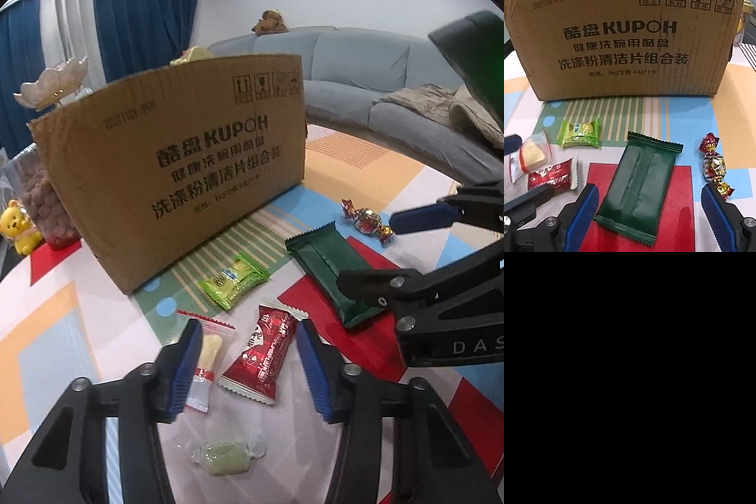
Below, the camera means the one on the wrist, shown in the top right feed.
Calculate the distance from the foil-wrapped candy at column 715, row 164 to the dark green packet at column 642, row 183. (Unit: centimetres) Approximately 6.4 centimetres
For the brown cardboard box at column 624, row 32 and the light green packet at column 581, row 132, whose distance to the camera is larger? The light green packet
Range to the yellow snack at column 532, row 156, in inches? Approximately 6.2 inches
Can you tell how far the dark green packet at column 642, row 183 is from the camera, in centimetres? Approximately 14.6 centimetres
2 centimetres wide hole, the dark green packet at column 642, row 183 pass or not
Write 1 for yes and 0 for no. 0
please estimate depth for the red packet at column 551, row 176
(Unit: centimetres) Approximately 13.8 centimetres
